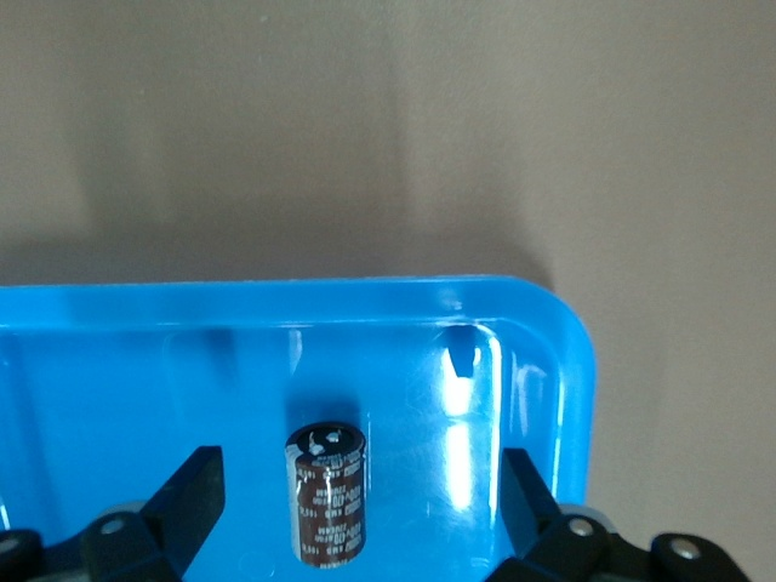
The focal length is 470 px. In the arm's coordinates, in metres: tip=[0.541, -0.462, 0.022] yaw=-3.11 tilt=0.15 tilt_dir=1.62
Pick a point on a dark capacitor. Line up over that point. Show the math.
Dark capacitor: at (329, 495)
Spot straight below the gripper: (363, 461)
Offset right in the picture ~ -0.012 m
Offset up in the picture ~ -0.009 m
Picture right, in the arm's axes = (cos(yaw), sin(yaw)) = (cos(-3.11), sin(-3.11)) = (-1.000, -0.032)
Picture up, in the arm's axes = (-sin(yaw), cos(yaw)) = (0.032, -1.000)
Move = offset right * picture right + offset up * picture up = -0.012 * (-1.000, -0.032) + (-0.009) * (0.032, -1.000) = (0.012, 0.009) m
New position = tip + move = (0.541, -0.462) + (0.012, 0.009) = (0.553, -0.453) m
Length of the move = sqrt(0.012**2 + 0.009**2) = 0.015 m
Lined up to begin with (within 0.02 m)? 0.015 < 0.02, so yes
